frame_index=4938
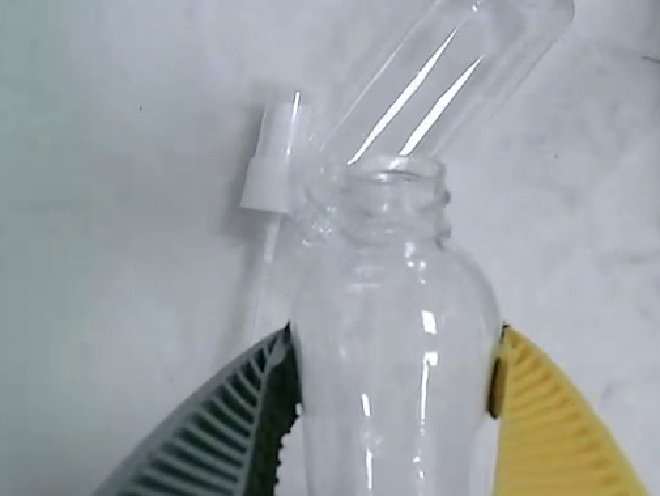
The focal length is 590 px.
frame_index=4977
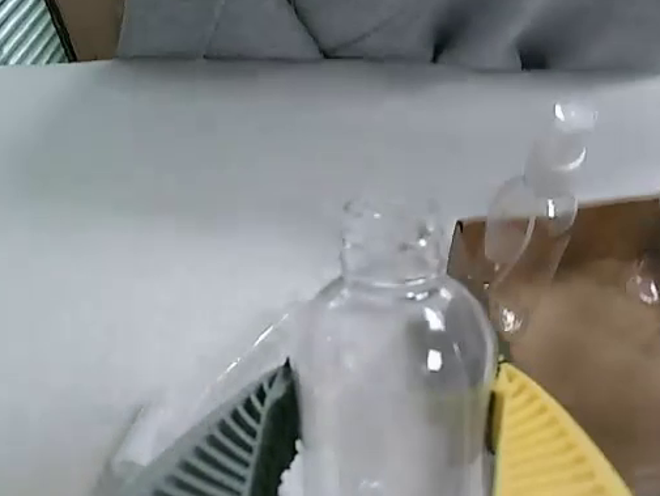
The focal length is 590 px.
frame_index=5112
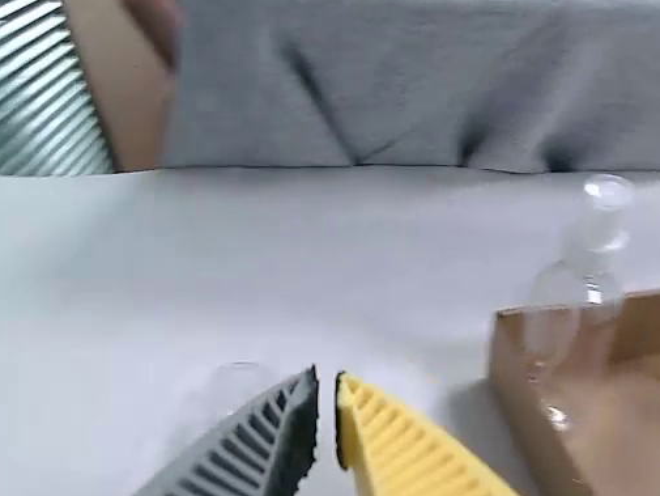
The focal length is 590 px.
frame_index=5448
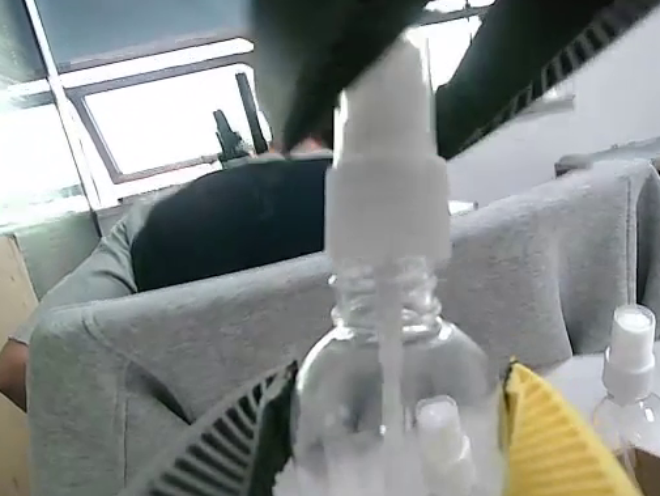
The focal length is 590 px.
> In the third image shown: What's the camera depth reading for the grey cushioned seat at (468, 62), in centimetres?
35.0
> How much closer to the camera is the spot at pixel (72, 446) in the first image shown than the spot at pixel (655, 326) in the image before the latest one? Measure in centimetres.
7.3
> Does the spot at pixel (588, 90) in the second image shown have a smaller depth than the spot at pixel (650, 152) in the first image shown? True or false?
false
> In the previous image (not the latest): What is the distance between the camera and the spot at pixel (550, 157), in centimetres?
44.5
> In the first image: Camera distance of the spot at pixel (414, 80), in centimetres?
21.7
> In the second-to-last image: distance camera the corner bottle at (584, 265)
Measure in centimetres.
23.4
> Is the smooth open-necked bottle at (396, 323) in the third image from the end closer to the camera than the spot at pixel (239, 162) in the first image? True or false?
true
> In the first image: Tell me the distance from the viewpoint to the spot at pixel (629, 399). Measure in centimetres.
20.3
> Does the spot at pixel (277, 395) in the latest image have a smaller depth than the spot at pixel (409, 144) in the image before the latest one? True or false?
true
